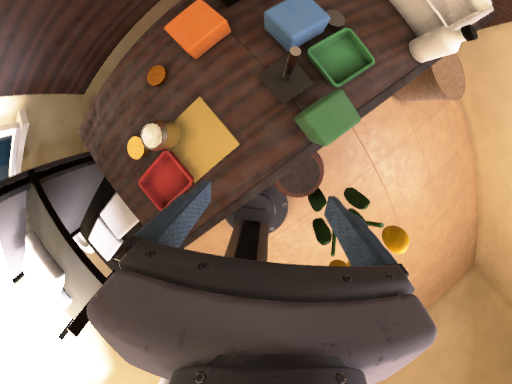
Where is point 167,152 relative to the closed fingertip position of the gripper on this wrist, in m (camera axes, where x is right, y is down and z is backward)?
(-0.223, -0.100, -0.209)

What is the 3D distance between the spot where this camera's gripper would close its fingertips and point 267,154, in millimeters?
246

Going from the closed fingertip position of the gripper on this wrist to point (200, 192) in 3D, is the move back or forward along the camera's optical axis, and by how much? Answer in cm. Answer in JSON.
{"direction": "back", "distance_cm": 3.7}

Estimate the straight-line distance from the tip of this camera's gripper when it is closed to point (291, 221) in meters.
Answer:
1.274

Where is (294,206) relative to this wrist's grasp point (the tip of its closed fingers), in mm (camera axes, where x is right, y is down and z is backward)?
(268, 99, -1188)

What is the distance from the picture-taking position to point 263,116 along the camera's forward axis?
407 mm

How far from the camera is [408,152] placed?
1185 millimetres

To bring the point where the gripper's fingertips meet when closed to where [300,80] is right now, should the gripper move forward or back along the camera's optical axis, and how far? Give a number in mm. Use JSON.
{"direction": "forward", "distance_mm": 159}

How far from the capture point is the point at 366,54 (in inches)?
12.41

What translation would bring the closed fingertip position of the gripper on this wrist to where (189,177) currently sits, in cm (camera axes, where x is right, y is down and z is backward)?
(-17.0, -4.1, -22.6)

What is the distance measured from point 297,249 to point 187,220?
1.501 m

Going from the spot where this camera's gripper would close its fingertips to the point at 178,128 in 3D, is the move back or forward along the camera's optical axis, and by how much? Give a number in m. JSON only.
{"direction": "forward", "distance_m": 0.195}

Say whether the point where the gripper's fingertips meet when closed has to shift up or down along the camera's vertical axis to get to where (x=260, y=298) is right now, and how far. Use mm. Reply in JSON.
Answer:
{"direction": "down", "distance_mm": 29}

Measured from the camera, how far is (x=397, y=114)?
3.614 ft

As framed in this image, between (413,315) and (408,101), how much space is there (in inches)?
64.11

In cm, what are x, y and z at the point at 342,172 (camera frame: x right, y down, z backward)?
(62.1, -14.0, -128.7)

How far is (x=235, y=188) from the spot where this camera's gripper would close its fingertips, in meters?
0.268

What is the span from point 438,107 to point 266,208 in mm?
1745

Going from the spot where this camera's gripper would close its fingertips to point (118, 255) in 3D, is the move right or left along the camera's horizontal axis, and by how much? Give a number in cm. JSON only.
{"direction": "left", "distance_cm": 8.3}

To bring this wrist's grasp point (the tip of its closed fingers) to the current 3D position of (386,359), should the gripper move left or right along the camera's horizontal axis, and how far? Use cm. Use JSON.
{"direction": "right", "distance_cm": 2.6}
